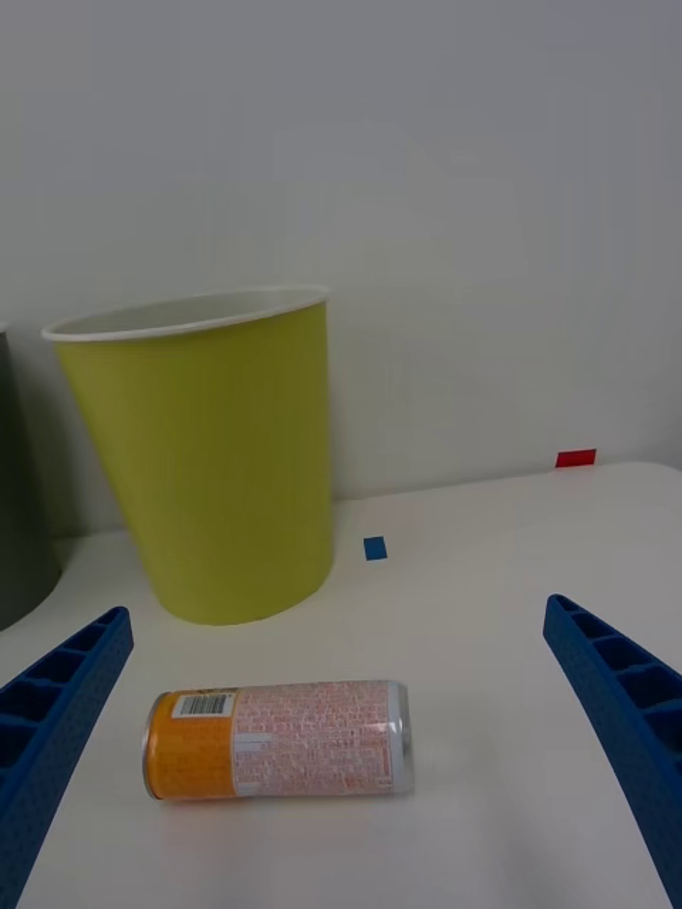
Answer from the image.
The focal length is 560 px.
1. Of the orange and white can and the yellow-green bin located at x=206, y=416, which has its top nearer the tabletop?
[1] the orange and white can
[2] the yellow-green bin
1
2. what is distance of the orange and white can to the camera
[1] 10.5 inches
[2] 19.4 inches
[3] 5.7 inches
1
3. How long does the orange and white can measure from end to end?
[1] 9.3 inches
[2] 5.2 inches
2
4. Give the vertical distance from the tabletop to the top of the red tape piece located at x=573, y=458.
0.6 inches.
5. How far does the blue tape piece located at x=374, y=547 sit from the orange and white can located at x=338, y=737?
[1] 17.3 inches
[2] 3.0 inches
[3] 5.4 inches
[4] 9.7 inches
4
